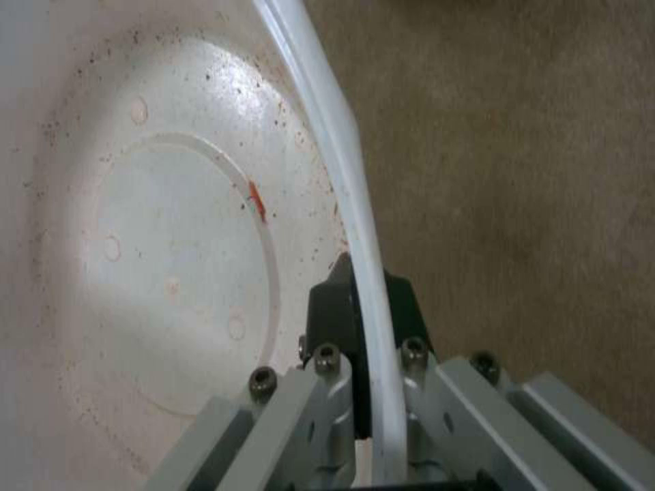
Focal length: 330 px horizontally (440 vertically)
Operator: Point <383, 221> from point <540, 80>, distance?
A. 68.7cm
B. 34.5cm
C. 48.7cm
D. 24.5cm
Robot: B.
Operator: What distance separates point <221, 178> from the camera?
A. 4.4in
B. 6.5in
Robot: B.
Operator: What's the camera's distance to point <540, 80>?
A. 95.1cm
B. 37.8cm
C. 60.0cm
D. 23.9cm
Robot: C.
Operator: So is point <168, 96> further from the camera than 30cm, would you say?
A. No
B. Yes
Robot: A.
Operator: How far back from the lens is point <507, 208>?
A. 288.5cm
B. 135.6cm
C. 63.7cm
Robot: C.
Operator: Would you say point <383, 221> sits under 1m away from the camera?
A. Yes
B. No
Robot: A.
